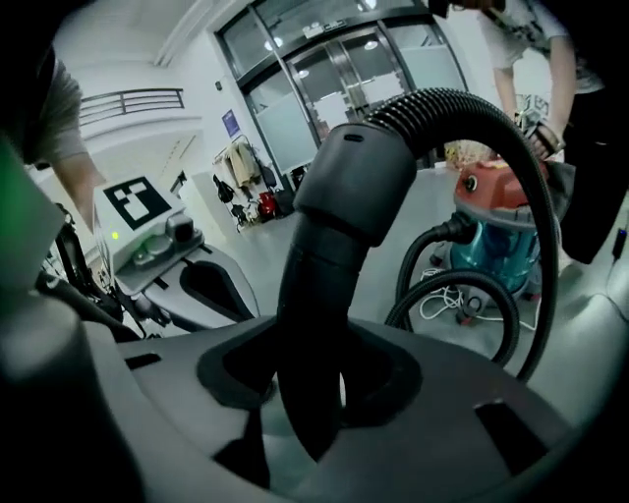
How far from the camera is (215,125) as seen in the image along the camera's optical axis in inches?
84.60

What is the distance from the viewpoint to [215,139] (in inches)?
91.68

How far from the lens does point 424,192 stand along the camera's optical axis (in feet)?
4.107

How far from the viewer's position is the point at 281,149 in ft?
8.261

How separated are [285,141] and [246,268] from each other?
2404mm

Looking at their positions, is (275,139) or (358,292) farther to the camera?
(275,139)

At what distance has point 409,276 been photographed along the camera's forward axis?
0.377m

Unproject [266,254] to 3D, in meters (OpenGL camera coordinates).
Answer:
(-0.421, -0.094, -1.396)

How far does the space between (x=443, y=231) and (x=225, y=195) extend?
3.454 m

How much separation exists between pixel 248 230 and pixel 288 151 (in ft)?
5.535

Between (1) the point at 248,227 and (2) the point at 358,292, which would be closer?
(2) the point at 358,292

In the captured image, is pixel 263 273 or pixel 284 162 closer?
pixel 263 273

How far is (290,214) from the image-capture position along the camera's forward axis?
2447 millimetres

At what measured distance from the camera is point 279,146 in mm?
2492

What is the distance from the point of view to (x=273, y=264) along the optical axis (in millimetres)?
1172

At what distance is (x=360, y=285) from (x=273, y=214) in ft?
7.395

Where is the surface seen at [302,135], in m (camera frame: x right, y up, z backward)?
(-0.145, 1.936, -2.260)
